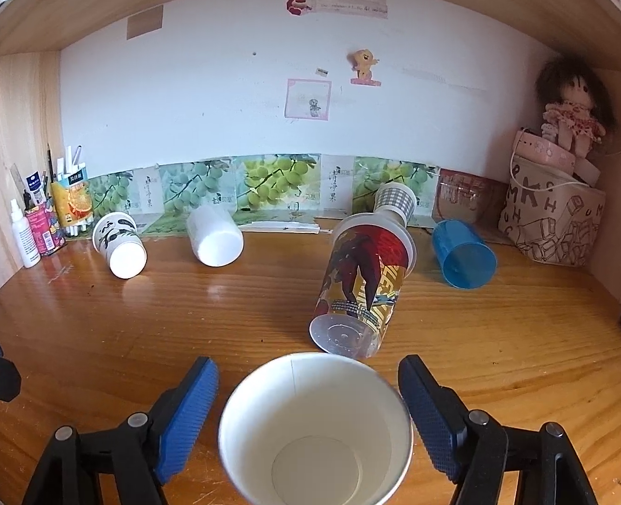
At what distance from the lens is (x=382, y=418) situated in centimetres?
10.8

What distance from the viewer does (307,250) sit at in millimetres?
386

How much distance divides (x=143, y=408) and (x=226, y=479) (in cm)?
8.6

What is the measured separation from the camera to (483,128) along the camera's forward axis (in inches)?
16.83

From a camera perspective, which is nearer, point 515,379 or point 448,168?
point 515,379

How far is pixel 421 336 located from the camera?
0.245m

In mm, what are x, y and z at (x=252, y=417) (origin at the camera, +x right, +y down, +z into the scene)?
(-25, 70, 108)

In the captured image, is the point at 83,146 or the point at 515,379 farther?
the point at 83,146

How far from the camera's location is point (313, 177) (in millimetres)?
494

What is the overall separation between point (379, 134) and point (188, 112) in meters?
0.336

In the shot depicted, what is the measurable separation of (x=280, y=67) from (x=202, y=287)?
0.367 meters

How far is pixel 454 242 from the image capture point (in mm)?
305

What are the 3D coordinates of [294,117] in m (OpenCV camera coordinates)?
(-0.026, -0.227, 0.445)

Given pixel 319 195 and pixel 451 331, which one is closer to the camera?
pixel 451 331

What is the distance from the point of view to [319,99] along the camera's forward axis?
0.430 metres

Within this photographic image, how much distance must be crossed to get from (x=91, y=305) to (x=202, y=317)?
6.23 inches

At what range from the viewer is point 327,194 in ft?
1.668

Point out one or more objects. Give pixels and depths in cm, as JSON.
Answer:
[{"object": "doll basket", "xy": [552, 215], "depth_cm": 35.0}, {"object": "wooden table", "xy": [119, 336], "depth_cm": 22.9}, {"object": "brown-and-white paper cup", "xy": [315, 439], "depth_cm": 13.6}]
